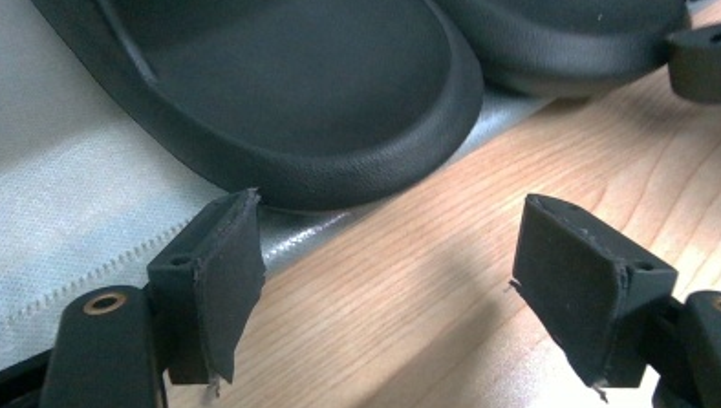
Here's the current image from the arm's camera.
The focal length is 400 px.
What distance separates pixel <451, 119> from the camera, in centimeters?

about 10.4 cm

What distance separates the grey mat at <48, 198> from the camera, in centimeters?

about 12.2 cm

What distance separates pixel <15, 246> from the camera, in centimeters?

about 11.3 cm

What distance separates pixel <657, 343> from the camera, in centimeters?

about 6.4 cm

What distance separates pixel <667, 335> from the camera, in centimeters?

about 6.2 cm

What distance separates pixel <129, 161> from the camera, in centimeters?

about 13.0 cm

